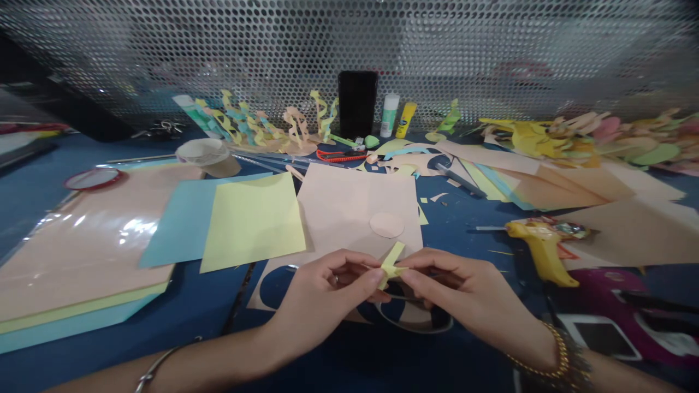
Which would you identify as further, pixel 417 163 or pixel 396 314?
pixel 417 163

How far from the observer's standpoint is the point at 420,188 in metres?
0.324

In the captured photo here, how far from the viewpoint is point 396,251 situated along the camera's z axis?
0.238m

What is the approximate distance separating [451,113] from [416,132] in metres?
0.093

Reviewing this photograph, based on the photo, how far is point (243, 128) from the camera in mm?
368

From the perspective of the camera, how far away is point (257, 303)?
0.202 meters

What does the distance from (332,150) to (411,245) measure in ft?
1.029

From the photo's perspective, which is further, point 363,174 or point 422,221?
point 363,174

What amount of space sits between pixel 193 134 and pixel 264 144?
0.219 metres

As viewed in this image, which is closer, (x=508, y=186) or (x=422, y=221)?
(x=422, y=221)

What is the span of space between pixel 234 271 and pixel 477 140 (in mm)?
593

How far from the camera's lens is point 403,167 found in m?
0.356

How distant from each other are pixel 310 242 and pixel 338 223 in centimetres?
5.6

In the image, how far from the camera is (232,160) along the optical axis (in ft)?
1.106

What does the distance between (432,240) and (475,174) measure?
0.217 meters

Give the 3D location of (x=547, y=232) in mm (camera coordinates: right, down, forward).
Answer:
(275, 69, 242)

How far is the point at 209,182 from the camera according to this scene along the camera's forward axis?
1.067ft

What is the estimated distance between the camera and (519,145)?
39.6 centimetres

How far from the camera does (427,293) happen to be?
0.142m

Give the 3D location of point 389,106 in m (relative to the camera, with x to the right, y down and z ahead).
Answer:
(0.078, -0.256, 0.367)

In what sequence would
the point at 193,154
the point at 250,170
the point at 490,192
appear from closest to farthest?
the point at 193,154 → the point at 490,192 → the point at 250,170

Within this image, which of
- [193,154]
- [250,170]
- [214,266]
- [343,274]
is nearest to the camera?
[343,274]

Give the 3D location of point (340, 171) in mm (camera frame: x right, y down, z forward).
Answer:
(-24, -65, 338)
